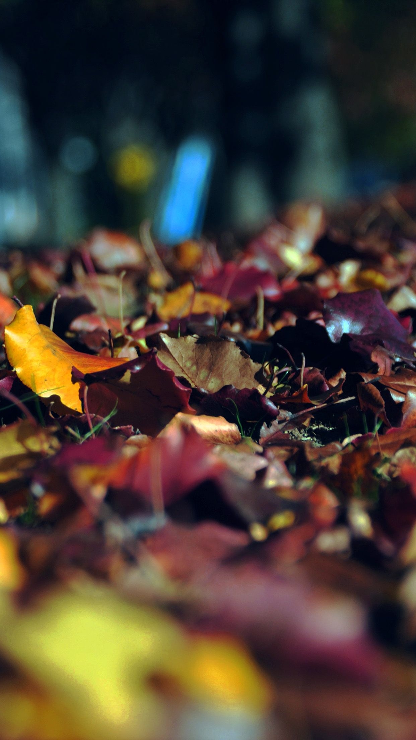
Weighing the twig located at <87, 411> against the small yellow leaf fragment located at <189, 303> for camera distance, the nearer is the twig.
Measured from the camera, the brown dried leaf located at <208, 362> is twenty-seven inches away.
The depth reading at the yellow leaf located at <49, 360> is twenty-seven inches.
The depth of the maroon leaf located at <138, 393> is twenty-six inches.
